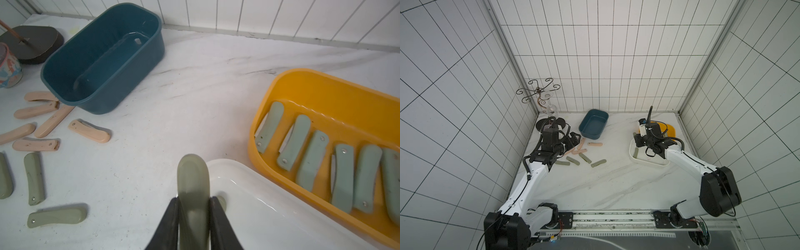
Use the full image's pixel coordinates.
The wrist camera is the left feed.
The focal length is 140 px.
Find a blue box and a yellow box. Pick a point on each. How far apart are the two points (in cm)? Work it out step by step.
Blue box: pixel (138, 74), depth ≈ 29.2 cm
Yellow box: pixel (324, 86), depth ≈ 21.0 cm
Gap in the image plane ≈ 31.7 cm
Depth gap = 29.2 - 21.0 = 8.2 cm
Distance = sqrt(gap in the image plane^2 + depth gap^2) = sqrt(31.7^2 + 8.2^2) = 32.7 cm
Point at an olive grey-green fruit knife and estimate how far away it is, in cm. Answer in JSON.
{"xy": [193, 173], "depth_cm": 9.2}
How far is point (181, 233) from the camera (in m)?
0.08
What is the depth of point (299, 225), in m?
0.19
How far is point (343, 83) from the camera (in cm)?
19.5
